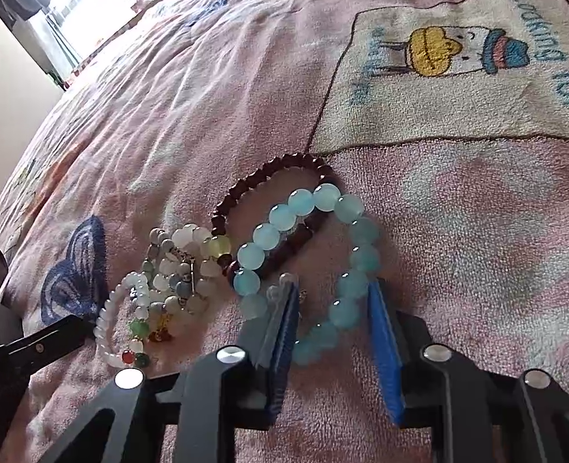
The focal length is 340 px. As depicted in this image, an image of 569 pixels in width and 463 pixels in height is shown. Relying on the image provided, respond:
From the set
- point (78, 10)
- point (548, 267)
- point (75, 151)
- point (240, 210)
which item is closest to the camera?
point (548, 267)

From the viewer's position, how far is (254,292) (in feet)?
0.483

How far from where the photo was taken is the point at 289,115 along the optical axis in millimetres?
198

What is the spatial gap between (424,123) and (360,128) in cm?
3.4

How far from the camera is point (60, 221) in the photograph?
1.041 ft

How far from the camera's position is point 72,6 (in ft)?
6.759

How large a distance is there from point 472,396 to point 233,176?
0.540 ft

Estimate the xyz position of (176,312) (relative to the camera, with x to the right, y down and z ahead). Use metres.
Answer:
(-0.060, 0.045, 0.177)

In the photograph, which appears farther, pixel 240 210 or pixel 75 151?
pixel 75 151

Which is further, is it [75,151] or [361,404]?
[75,151]

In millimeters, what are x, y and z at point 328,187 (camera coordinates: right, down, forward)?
(19, -20, 149)

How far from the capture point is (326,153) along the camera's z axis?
0.167 metres

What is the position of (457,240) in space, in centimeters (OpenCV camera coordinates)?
(6.2, 0.4, 11.1)

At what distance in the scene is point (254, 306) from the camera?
0.145m

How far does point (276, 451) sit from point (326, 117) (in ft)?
0.556

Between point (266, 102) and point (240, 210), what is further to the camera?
point (266, 102)

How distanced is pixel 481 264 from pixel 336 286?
0.056 meters

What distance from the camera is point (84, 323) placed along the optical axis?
0.191 m

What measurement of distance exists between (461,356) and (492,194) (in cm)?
6.9

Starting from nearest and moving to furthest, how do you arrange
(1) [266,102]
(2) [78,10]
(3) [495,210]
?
(3) [495,210] < (1) [266,102] < (2) [78,10]

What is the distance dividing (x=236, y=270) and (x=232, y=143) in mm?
92

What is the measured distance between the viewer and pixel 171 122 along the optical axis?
28.5 cm

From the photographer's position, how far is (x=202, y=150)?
0.743ft
